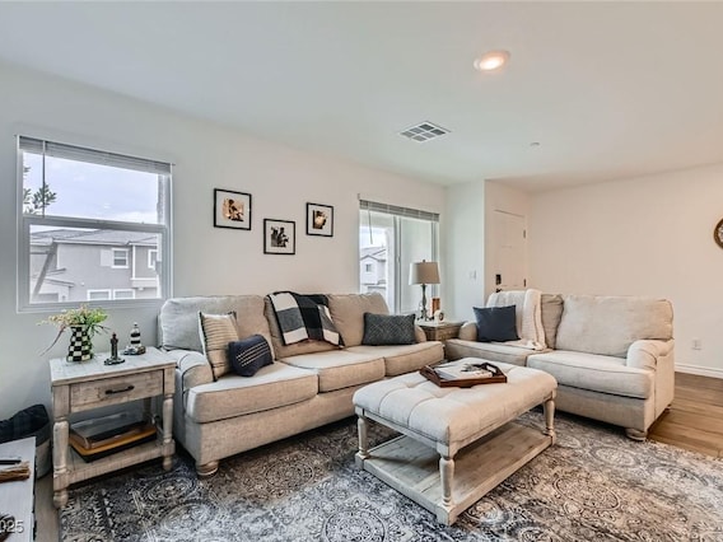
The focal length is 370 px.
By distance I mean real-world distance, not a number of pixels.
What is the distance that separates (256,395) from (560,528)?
1653mm

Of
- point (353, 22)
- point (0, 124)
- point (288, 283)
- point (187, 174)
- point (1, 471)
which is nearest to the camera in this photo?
point (1, 471)

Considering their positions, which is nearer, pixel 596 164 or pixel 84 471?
pixel 84 471

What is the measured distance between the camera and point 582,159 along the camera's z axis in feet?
12.9

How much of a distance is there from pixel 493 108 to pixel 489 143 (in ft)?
2.45

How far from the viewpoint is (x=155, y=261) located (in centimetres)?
282

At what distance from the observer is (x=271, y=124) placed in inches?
119

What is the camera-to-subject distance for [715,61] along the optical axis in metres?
2.12

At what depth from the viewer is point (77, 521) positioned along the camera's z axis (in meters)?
1.68

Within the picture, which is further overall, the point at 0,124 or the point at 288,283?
the point at 288,283

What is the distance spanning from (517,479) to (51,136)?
3.51m

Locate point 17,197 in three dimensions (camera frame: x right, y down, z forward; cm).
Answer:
(-212, -45, 225)

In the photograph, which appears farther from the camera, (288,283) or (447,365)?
(288,283)

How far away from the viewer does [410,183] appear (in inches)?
187

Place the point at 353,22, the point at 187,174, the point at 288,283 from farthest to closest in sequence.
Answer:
1. the point at 288,283
2. the point at 187,174
3. the point at 353,22

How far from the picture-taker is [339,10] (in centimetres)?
172

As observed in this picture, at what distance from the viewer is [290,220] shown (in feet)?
11.8

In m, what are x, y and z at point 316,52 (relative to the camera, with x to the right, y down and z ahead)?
(-0.25, -1.22, 2.04)

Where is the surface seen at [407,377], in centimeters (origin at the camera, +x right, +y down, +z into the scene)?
(29, 68, 234)

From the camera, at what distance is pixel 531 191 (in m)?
5.43

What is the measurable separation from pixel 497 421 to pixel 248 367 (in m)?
1.50

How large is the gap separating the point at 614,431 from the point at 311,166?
11.2 ft

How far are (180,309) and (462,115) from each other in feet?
8.45
